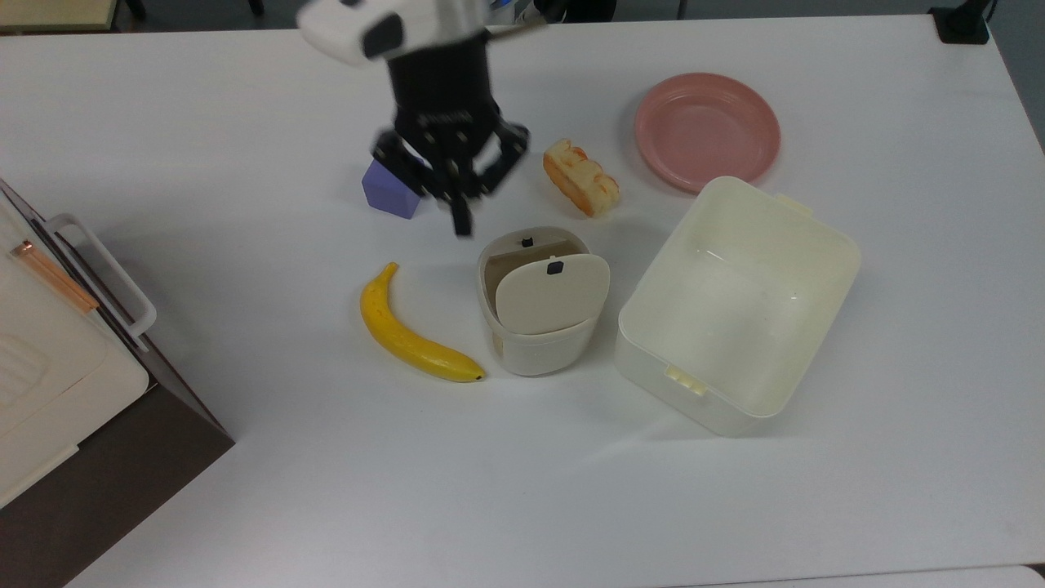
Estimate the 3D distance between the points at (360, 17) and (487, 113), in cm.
12.7
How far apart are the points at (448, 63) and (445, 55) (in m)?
0.006
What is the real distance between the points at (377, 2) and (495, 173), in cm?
16.7
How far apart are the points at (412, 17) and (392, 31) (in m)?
0.02
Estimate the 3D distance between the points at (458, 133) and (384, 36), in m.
0.11
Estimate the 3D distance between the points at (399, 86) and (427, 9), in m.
0.07
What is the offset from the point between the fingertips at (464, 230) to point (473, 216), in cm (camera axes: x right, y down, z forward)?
0.9, -1.1, -1.9
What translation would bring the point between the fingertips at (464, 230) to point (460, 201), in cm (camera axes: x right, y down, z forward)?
-0.2, -2.2, -2.9
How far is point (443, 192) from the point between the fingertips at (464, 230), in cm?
5.0
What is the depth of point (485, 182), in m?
0.59
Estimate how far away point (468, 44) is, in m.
0.51
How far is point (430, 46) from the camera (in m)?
0.50
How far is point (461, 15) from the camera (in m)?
0.48
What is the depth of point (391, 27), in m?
0.46
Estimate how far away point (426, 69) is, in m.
0.50
